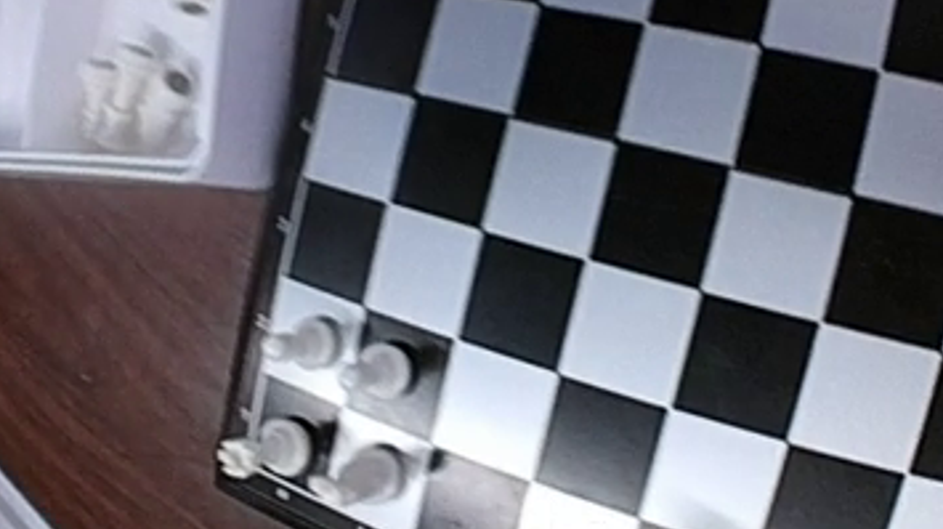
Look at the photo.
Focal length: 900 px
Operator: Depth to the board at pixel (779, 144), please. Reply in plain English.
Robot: The camera's distance to the board at pixel (779, 144) comes out to 22.5 cm.
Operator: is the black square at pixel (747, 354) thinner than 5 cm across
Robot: Yes.
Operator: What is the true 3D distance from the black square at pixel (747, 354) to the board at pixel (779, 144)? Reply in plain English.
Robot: Between the black square at pixel (747, 354) and the board at pixel (779, 144), the distance is 5.3 cm.
